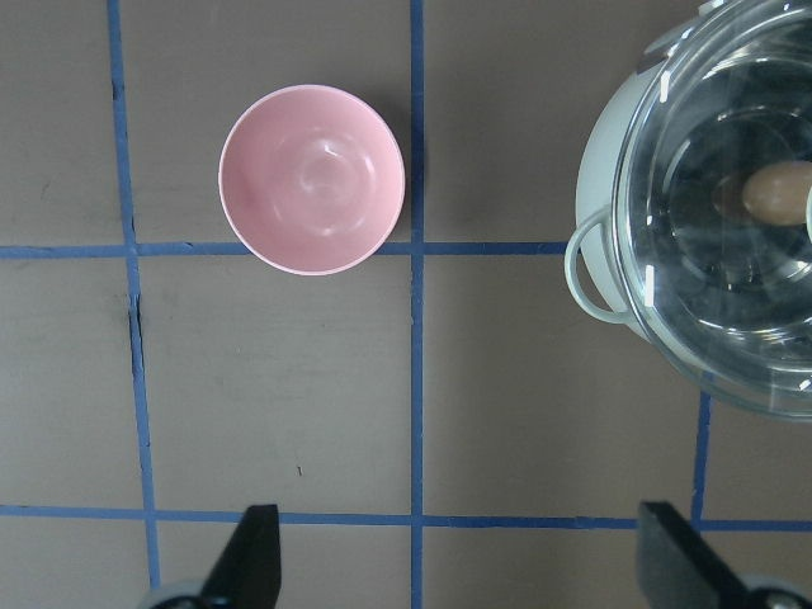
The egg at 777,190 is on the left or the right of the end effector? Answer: Right.
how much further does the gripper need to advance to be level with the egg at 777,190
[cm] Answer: 23.9 centimetres.
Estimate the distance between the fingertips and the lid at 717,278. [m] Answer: 0.338 metres.
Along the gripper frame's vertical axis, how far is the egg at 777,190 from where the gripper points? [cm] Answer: 10.9 centimetres up.
